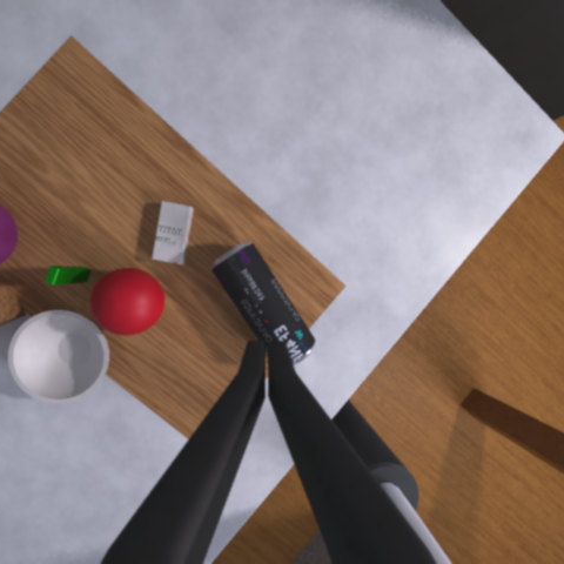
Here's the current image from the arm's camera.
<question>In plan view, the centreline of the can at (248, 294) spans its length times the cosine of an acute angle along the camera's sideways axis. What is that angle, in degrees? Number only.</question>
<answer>57</answer>
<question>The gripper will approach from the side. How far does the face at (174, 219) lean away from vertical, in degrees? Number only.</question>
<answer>90</answer>
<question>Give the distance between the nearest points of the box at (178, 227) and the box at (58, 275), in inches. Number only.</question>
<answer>3</answer>
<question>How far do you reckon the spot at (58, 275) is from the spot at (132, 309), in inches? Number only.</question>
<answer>3</answer>
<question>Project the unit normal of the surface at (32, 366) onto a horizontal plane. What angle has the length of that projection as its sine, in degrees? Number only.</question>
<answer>47</answer>
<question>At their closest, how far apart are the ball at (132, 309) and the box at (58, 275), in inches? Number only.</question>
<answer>1</answer>
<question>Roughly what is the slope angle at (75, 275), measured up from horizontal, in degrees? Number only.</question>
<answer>90</answer>
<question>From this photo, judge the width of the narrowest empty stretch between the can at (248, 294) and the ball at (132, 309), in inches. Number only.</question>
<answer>2</answer>
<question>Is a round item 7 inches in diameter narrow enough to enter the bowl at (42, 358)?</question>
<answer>No.</answer>
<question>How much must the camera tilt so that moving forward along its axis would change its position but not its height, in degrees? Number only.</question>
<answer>81</answer>
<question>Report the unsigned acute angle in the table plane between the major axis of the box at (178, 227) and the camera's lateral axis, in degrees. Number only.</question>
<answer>79</answer>
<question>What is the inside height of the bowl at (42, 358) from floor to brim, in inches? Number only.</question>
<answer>1</answer>
